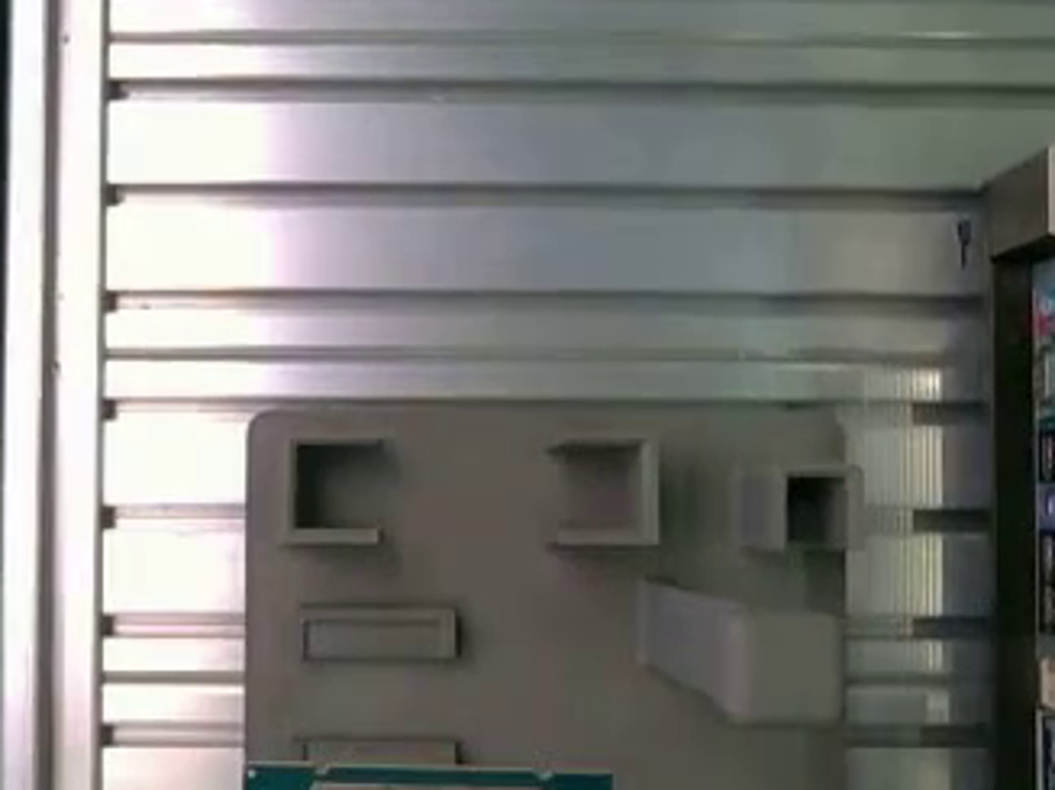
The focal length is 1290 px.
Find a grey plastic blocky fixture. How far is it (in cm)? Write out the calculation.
Location: (763, 665)
Endpoints: (728, 715), (749, 610)
Apparent size = sqrt((749 - 728)^2 + (715 - 610)^2) = 107 px
Real size ≈ 2.8 cm
Depth = focal length * real size / apparent size = 1290 * 2.8 / 107 = 33.8 cm
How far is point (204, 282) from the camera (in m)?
0.478
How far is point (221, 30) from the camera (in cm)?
48.1
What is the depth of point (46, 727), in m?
0.471
